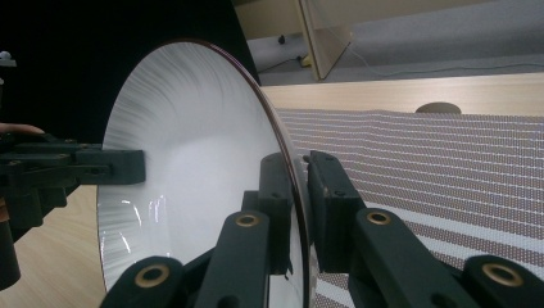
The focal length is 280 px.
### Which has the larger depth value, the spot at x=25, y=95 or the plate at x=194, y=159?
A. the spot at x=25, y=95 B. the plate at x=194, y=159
A.

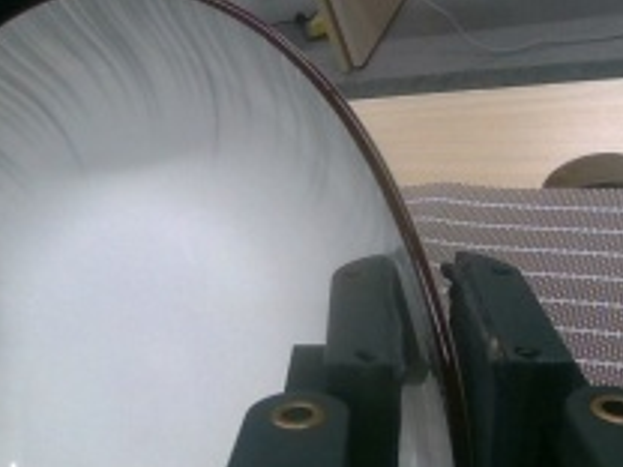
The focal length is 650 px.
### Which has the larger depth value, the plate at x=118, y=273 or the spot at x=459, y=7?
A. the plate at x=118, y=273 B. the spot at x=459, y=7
B.

